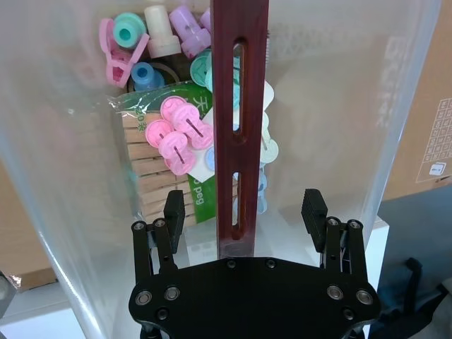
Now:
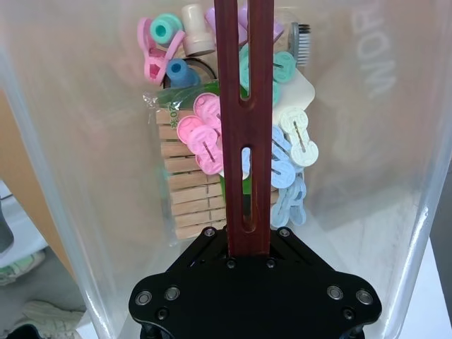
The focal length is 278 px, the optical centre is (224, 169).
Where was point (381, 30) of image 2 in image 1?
[412, 60]
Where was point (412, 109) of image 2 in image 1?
[407, 144]
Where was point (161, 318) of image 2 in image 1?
on the gripper
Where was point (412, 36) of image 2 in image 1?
[435, 74]
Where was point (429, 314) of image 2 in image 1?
hidden
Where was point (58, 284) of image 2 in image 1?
out of view
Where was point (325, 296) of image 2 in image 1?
on the gripper
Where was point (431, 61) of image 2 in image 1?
[439, 103]
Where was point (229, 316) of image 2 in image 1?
on the gripper
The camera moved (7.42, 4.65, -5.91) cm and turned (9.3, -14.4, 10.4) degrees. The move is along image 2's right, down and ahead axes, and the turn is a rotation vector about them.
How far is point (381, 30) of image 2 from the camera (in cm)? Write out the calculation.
Same point in image 1: (412, 60)
Lens distortion: small
Without the rotation = (412, 60) rotated by (-9.3, 14.4, -10.4) degrees = (493, 48)
Shift in x = 493 − 381 = 112 px
Pixels from centre = 493 − 224 = 269 px
Depth = (focal length × move right − pixels from centre × move ahead) ÷ shift = (278 × 7.42 − 269 × (-5.91)) ÷ 112 = (2062.76 − (-1589.79)) ÷ 112 = 3652.55 ÷ 112 = 32.6 cm
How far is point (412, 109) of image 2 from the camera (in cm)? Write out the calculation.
Same point in image 1: (407, 144)
Lens distortion: small
Without the rotation = (407, 144) rotated by (-9.3, 14.4, -10.4) degrees = (520, 141)
Shift in x = 520 − 412 = 108 px
Pixels from centre = 520 − 224 = 296 px
Depth = (focal length × move right − pixels from centre × move ahead) ÷ shift = (278 × 7.42 − 296 × (-5.91)) ÷ 108 = (2062.76 − (-1749.36)) ÷ 108 = 3812.12 ÷ 108 = 35.3 cm
